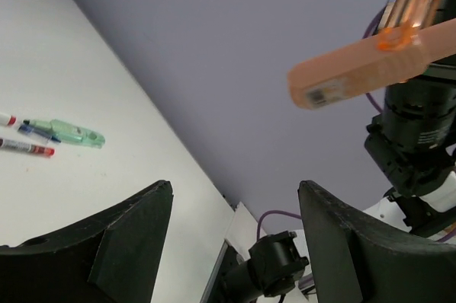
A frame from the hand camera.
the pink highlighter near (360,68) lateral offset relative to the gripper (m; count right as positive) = 0.043
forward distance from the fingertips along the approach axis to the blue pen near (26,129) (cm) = 16.7
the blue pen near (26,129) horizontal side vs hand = left
